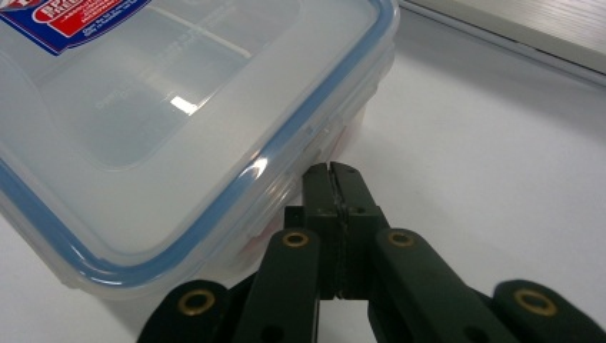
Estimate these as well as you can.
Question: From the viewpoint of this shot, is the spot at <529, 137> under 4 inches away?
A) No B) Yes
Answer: A

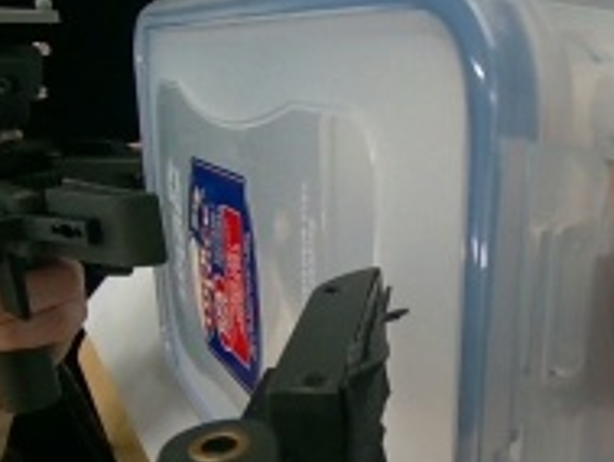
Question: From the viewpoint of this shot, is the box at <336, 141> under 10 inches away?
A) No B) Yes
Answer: B

